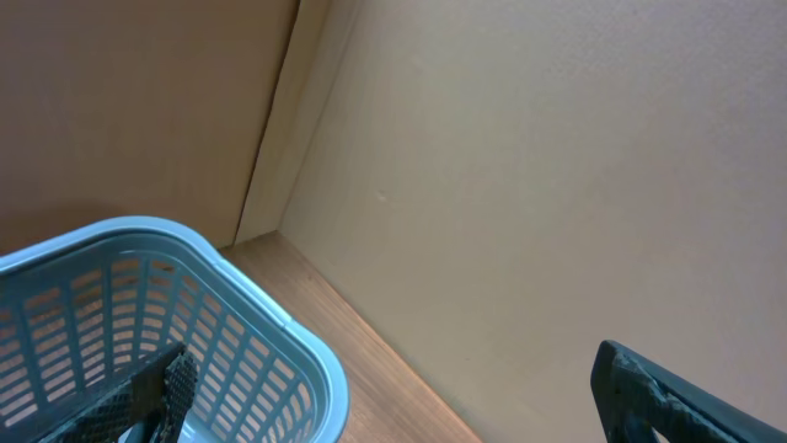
depth from camera for the grey plastic basket at 121,288
[A] 44.1 inches [B] 27.2 inches [C] 16.8 inches
C
The grey plastic basket at 121,288: left or right of the hand?
[A] left [B] right
A
